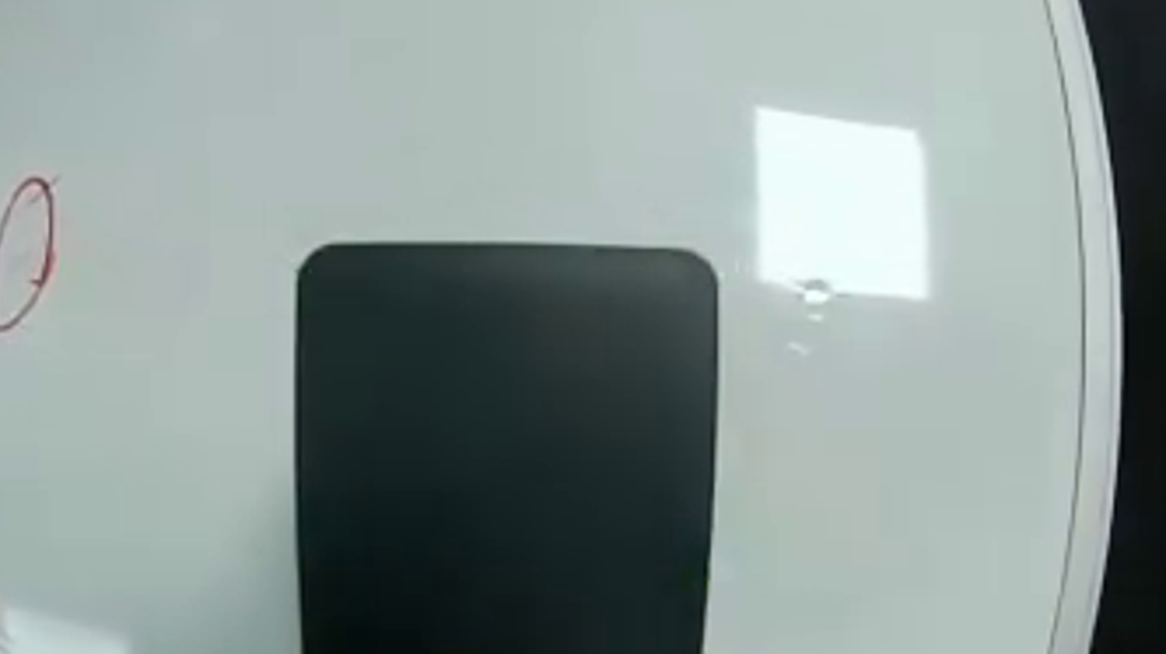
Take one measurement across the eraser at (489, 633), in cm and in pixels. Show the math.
Real span ≈ 4.7 cm
Endpoints: (302, 633), (702, 633)
Span in pixels = 702 - 302 = 400 px
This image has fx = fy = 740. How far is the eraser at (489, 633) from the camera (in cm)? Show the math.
Distance from the camera = focal length × real span / span in pixels = 740 × 4.7 / 400 = 8.7 cm
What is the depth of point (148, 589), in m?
0.194
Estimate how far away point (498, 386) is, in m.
0.081
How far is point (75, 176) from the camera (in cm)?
20.3
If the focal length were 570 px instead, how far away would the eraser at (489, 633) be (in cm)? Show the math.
Distance from the camera = focal length × real span / span in pixels = 570 × 4.7 / 400 = 6.7 cm
